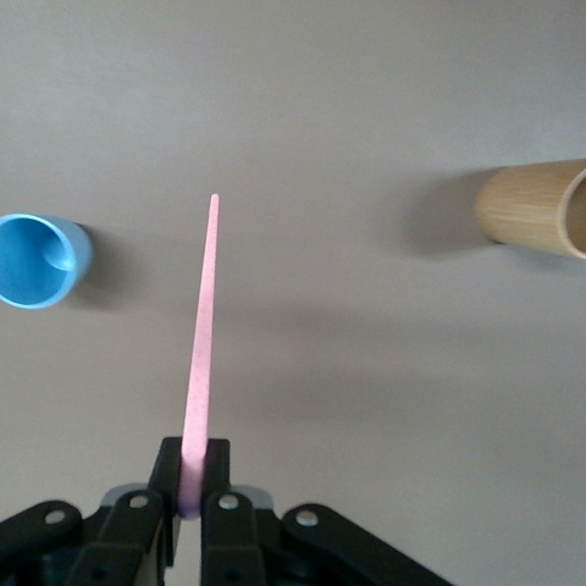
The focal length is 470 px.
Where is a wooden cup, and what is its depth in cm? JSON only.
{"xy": [556, 208], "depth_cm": 37.6}
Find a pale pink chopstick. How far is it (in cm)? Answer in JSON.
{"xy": [197, 408], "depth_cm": 15.1}
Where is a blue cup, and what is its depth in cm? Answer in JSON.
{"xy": [32, 259], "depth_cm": 47.0}
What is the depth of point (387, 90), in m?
0.464
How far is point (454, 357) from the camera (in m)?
0.527
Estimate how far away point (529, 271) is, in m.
0.507
